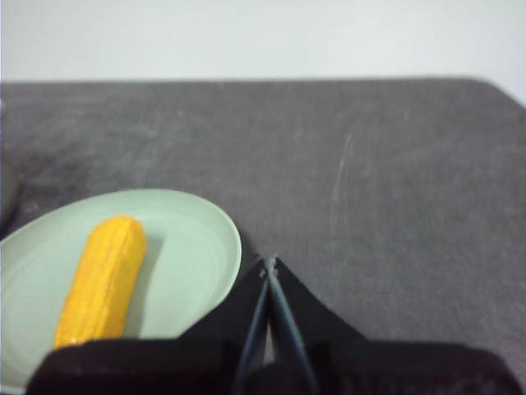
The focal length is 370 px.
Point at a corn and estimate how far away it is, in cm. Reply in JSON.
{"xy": [103, 281], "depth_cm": 24.2}
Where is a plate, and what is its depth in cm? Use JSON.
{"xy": [197, 246], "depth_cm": 31.6}
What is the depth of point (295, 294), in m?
0.102
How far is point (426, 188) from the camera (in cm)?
38.8
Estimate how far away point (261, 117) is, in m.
0.572
